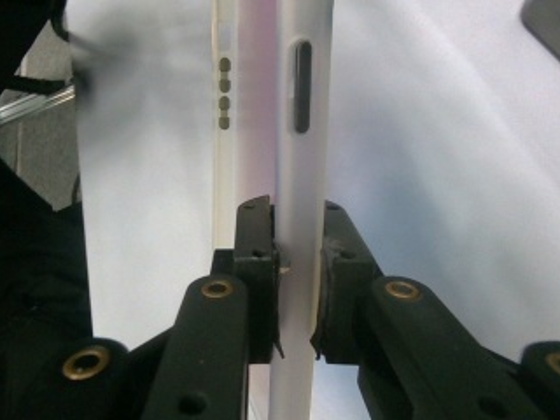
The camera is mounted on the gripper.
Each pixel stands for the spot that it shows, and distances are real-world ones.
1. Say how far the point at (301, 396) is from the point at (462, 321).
12.7 centimetres
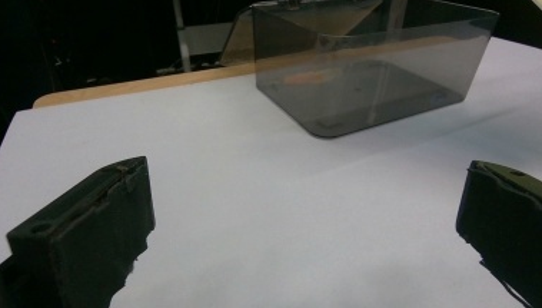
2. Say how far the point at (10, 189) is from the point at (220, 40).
163.4 centimetres
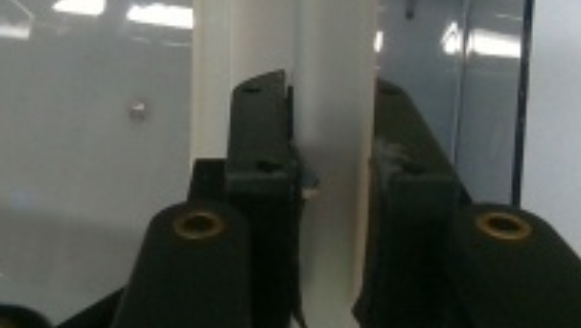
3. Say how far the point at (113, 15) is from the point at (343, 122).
18.0 centimetres
